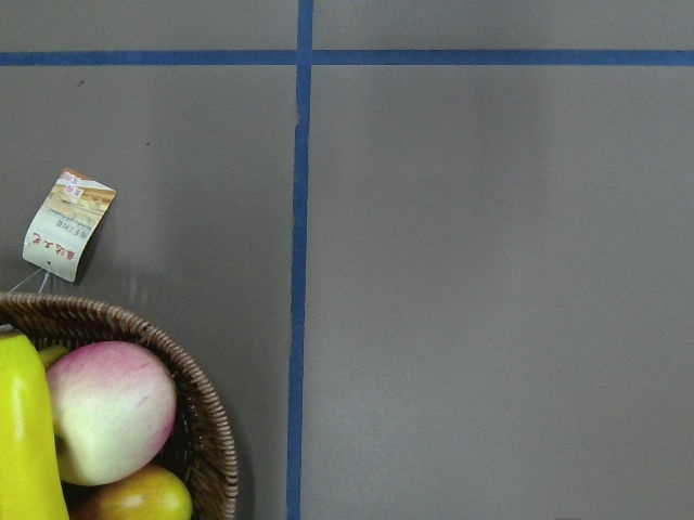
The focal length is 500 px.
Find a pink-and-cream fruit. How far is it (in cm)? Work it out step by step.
Position in the image: (112, 389)
Opposite edges: (105, 341), (123, 476)
Span in pixels = sqrt((123 - 105)**2 + (476 - 341)**2) = 136 px
Physical span ~ 8.0 cm
Distance from the camera = focal length * physical span / span in pixels = 500 * 8.0 / 136 = 29.4 cm
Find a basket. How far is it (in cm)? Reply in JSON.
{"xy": [198, 452], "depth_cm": 34.5}
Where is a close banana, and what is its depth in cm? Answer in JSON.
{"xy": [29, 479], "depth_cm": 24.7}
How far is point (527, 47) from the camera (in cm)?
33.5
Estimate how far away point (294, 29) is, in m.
0.345
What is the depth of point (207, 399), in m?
0.312
